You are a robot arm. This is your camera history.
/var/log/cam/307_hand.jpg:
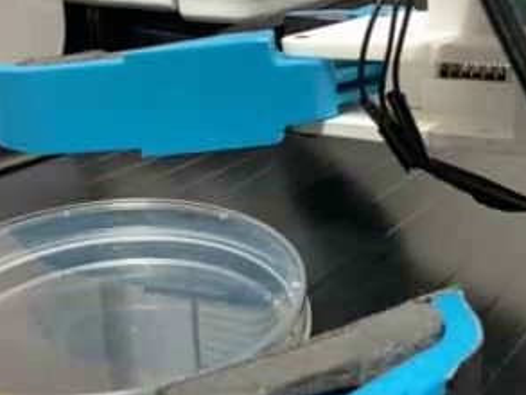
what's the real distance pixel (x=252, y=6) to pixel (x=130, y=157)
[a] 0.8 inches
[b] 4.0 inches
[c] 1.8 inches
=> b
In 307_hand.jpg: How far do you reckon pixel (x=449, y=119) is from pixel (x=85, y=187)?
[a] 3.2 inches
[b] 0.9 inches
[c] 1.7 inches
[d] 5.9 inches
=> d
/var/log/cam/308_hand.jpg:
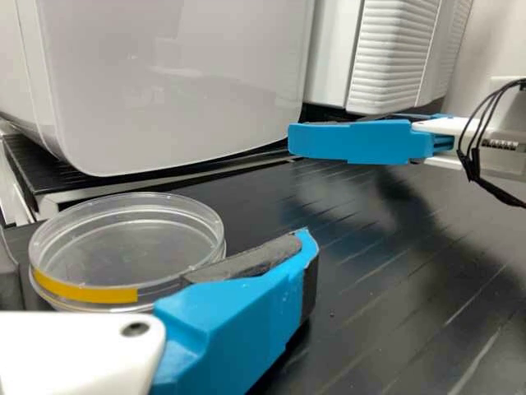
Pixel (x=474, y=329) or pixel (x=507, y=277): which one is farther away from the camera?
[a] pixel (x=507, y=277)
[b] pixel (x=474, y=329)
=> a
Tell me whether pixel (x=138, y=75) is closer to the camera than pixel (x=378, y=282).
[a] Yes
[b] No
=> b
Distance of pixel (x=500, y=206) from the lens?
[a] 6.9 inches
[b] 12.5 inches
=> b
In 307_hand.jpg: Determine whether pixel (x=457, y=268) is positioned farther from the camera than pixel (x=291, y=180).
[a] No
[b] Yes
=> a
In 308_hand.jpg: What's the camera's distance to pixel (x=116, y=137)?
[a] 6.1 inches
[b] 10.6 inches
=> b
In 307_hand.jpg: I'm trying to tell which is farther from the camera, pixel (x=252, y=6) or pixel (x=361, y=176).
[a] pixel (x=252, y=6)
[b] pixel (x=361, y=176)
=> a
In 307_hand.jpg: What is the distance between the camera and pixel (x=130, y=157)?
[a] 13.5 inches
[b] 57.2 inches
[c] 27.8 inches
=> a
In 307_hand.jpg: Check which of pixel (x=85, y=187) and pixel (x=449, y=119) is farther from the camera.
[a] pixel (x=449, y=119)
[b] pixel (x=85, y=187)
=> b
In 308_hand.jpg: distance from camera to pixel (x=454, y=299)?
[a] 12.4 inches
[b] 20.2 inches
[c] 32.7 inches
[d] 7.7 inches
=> d
